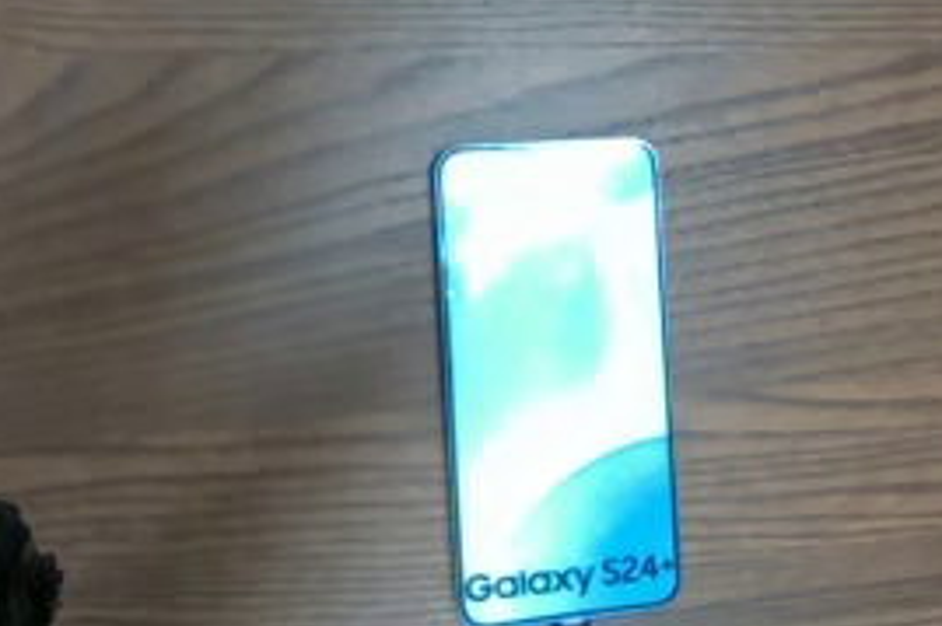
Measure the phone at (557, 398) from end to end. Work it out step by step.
Actual size ≈ 15.7 cm
Opposite edges: (544, 141), (569, 615)
Size in pixels = √((569 − 544)² + (615 − 141)²) = 475 px
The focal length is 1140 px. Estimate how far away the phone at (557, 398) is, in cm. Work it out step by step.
Depth = focal length × actual size / size in pixels = 1140 × 15.7 / 475 = 37.7 cm
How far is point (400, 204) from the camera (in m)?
0.378
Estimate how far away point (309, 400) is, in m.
0.368
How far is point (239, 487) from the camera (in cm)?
36.2
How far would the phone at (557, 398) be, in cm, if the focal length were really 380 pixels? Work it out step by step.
Depth = focal length × actual size / size in pixels = 380 × 15.7 / 475 = 12.6 cm
